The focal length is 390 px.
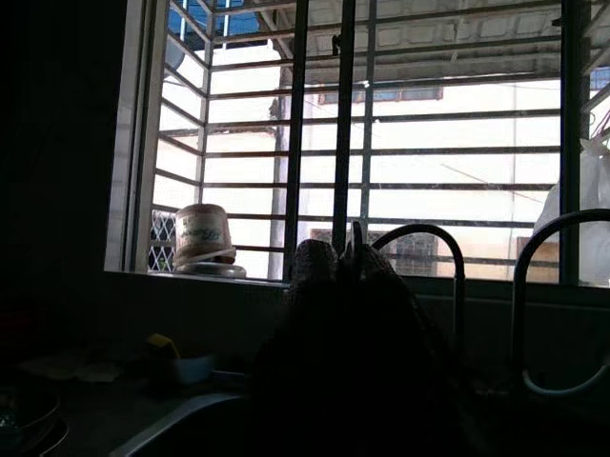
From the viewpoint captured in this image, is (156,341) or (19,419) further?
(156,341)

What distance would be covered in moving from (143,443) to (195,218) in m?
0.521

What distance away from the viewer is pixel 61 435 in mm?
443

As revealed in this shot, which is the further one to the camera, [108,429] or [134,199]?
[134,199]

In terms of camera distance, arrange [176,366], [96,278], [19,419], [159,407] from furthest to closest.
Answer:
[96,278] → [176,366] → [159,407] → [19,419]

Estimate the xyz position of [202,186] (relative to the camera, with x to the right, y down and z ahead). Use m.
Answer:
(-0.272, -0.101, 1.020)

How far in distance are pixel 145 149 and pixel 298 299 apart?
95.3cm

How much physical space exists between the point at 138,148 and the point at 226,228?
281 millimetres

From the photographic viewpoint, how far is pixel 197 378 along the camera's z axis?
69.6 centimetres

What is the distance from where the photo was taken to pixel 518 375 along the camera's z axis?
1.594 feet

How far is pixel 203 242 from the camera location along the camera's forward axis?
91.7cm

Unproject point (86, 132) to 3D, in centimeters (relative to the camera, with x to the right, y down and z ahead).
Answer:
(-52.2, -21.8, 91.7)

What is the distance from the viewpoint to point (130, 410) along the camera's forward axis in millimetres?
585

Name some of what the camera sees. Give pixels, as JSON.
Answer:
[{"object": "barred window", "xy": [429, 142]}]

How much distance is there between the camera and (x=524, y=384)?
1.592ft

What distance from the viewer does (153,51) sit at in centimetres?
93.9

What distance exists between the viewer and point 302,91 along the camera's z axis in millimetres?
887

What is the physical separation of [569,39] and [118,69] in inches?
37.92
